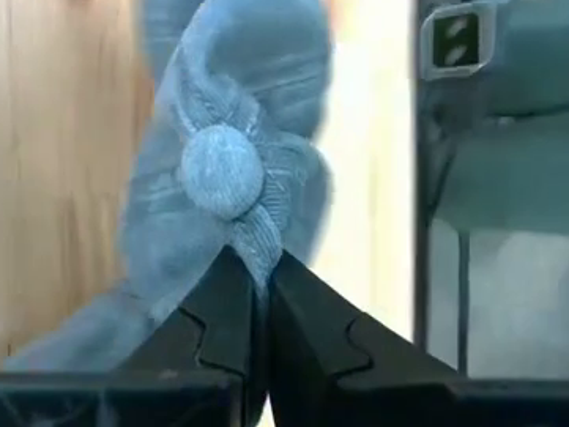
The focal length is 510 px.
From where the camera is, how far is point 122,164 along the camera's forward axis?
0.242 m

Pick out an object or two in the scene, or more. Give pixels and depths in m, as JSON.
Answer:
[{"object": "crown cloth", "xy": [243, 241], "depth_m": 0.100}]

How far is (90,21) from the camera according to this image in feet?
0.735

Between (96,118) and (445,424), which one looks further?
(96,118)

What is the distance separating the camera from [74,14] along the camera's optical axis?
21.9cm

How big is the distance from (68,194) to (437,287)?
311 mm

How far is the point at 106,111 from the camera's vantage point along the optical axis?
23.4 centimetres

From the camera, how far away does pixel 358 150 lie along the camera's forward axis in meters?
0.357

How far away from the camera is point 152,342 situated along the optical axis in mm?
65

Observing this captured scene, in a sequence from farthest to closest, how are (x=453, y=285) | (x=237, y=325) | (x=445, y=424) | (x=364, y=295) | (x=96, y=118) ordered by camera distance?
1. (x=453, y=285)
2. (x=364, y=295)
3. (x=96, y=118)
4. (x=237, y=325)
5. (x=445, y=424)

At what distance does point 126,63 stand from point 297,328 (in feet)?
0.664

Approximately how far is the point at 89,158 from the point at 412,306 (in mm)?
281

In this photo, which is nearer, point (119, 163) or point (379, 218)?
point (119, 163)

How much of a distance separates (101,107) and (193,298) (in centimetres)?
18.0

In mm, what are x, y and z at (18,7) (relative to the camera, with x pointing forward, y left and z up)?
(202, 114, 89)

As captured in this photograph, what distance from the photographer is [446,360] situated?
0.452m

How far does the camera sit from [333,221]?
34.7cm

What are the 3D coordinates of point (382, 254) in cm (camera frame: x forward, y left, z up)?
(38.4, -6.8, -2.9)
